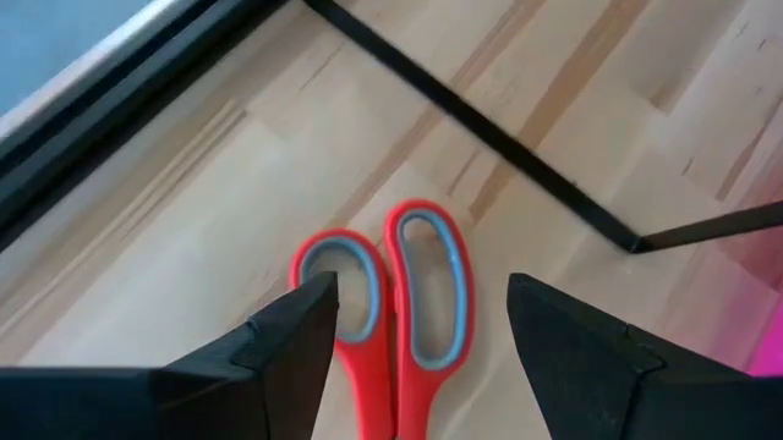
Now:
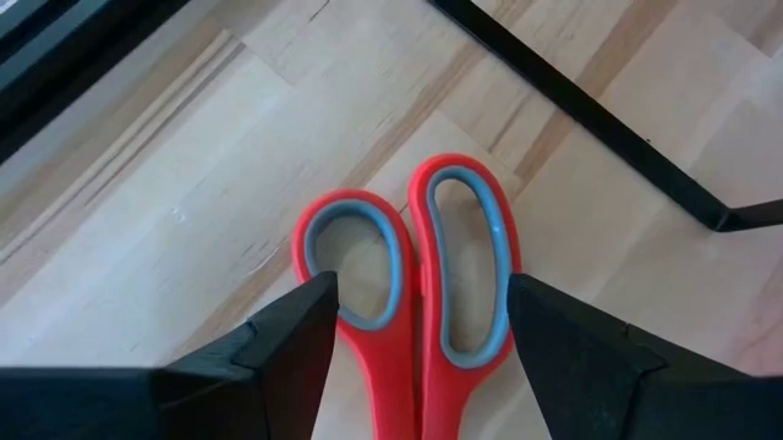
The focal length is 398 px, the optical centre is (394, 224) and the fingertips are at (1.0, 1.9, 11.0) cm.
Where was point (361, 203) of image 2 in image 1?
[344, 239]
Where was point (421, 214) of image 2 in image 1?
[393, 247]
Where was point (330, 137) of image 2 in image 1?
[318, 185]
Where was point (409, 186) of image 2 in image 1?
[383, 225]
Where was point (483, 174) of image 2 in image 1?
[442, 214]
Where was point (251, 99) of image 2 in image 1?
[253, 155]
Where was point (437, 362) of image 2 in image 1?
[408, 367]
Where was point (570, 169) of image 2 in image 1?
[514, 207]
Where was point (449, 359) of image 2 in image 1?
[418, 364]
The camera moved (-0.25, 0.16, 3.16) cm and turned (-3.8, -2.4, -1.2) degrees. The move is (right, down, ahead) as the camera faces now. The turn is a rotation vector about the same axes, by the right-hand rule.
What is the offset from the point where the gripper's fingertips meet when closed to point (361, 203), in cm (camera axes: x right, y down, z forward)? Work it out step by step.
In image 1: (344, 239)
Lens distortion: small
With the camera's turn undone = (344, 239) rotated by (3.8, 2.4, 1.2) degrees = (361, 212)
Disparity in y = 212 - 203 = 9 px, too small to triangulate
Depth by eye ≈ 12.7 cm
Right of the camera = (x - centre x) · depth / focal length = (361 - 394) · 12.7 / 398 = -1.1 cm
Down from the camera = (y - centre y) · depth / focal length = (203 - 224) · 12.7 / 398 = -0.7 cm
From the fingertips = (right, down, depth) - fingertips = (-1.1, -0.7, 12.7) - (1.0, 1.9, 11.0) = (-2.1, -2.6, 1.7) cm
Is that point where the fingertips would close? no
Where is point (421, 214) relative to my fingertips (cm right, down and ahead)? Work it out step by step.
In image 1: (393, 247)
Lens distortion: small
With the camera's turn undone = (393, 247) rotated by (3.8, 2.4, 1.2) degrees = (409, 221)
Disparity in x = 409 - 421 = -12 px
Pixels from centre = 409 - 394 = 15 px
Depth = (focal length · move right - pixels from centre · move ahead) / disparity = (398 · (-0.25) - 15 · 3.16) / (-12) = (-99.5 - 47.4) / (-12) = -146.9 / (-12) = 12.2 cm
Right of the camera = (x - centre x) · depth / focal length = (421 - 394) · 12.2 / 398 = 0.8 cm
Down from the camera = (y - centre y) · depth / focal length = (214 - 224) · 12.2 / 398 = -0.3 cm
From the fingertips = (right, down, depth) - fingertips = (0.8, -0.3, 12.2) - (1.0, 1.9, 11.0) = (-0.2, -2.2, 1.2) cm
Is that point where the fingertips would close? no
